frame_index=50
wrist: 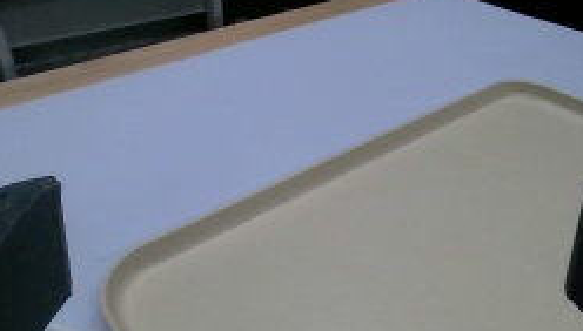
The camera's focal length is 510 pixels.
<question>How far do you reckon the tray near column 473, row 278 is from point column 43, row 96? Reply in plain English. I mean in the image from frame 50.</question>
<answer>397 millimetres</answer>
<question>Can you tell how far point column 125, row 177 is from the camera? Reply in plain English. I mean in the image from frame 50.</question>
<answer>335 millimetres, roughly.</answer>
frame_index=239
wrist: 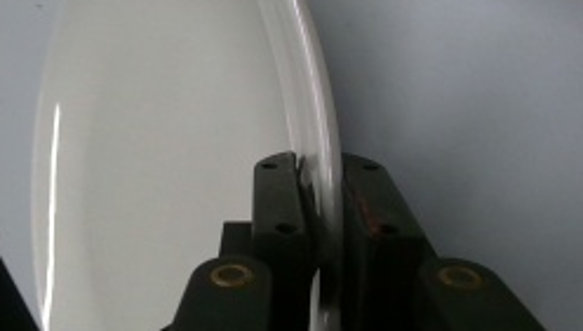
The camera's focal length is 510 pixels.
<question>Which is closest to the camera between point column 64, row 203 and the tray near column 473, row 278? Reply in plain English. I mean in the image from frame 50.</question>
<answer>The tray near column 473, row 278, by the look of it.</answer>
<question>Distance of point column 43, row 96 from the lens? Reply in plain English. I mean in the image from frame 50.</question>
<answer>Maybe 460 millimetres.</answer>
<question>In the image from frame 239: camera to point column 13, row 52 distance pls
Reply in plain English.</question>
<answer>It's about 310 millimetres away.</answer>
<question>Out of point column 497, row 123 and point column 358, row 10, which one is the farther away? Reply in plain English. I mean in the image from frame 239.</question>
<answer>Farther: point column 358, row 10</answer>
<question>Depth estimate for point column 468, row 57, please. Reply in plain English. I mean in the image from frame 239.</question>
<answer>Estimated at 116 millimetres.</answer>
